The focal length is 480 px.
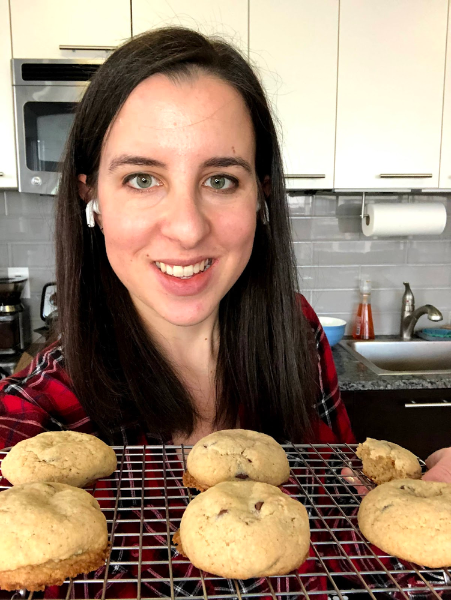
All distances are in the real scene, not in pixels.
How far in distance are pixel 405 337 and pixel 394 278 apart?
13.1 inches

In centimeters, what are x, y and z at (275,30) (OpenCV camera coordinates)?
(22, -117, 208)

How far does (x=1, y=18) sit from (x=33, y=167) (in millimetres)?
599

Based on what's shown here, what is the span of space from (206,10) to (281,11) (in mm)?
324

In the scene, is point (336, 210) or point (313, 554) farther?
point (336, 210)

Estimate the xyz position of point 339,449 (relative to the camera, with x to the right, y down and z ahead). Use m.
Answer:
(0.21, 0.27, 0.88)

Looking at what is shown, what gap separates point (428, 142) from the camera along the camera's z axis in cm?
218

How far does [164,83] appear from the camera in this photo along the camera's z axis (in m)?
0.92

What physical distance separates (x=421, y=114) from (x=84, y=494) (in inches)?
85.4

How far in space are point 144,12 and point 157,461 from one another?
1944mm

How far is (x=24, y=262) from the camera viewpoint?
2.55m

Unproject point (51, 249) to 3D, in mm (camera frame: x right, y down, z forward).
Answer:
(-927, -270, 2557)

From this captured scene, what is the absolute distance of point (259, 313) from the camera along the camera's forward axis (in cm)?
120

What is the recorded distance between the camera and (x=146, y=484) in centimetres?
81

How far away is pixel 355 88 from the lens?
84.0 inches

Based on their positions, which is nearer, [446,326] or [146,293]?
[146,293]

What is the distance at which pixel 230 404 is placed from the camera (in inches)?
44.4

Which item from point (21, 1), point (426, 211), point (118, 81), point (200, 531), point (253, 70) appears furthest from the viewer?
point (426, 211)

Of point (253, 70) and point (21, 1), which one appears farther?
point (21, 1)

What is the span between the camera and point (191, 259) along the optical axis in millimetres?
951

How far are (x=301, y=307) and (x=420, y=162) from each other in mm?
1271

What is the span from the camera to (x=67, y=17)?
1.99 meters

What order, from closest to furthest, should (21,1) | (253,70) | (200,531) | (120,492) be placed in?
1. (200,531)
2. (120,492)
3. (253,70)
4. (21,1)
